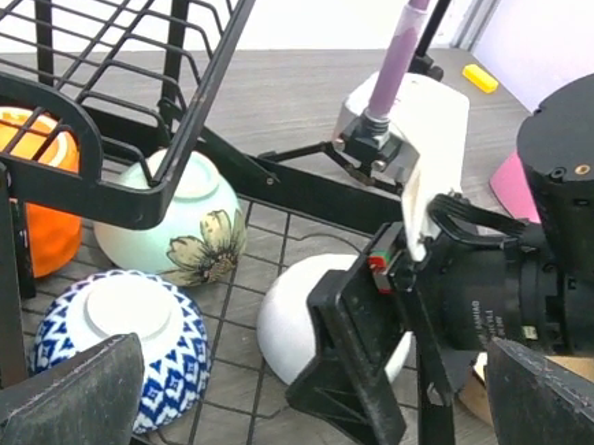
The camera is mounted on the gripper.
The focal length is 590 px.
how far is the hand from the white bowl at (285,318) at the finger tips
No need to be exact. Answer: 0.26 m
In image terms, is the blue-patterned bowl at (123,301) left of the end effector? Yes or no? Answer: yes
The blue-patterned bowl at (123,301): still ahead of the fingertips after they advance 0.2 m in the direction they face? Yes or no? Answer: no
